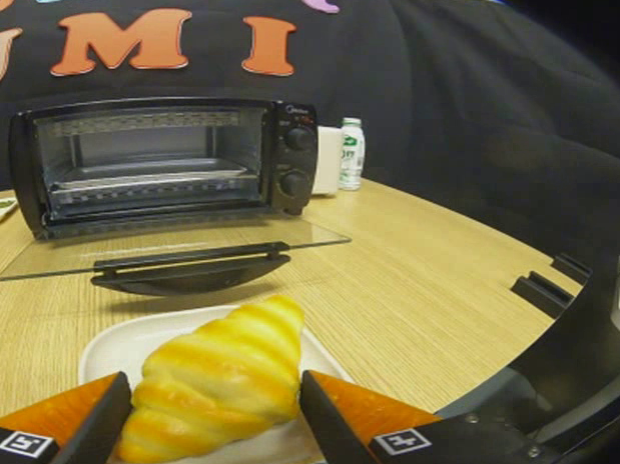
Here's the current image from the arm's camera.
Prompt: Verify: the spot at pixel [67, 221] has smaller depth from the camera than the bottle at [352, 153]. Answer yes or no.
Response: yes

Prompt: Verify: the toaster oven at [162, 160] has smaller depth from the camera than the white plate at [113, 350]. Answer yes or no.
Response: no

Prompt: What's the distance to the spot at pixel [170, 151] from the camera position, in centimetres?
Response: approximately 50.7 centimetres

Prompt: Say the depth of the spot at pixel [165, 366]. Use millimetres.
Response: approximately 115 millimetres

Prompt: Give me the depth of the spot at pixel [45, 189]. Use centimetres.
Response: approximately 27.8 centimetres

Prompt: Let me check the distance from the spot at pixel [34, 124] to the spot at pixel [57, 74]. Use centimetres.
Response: approximately 70.3 centimetres

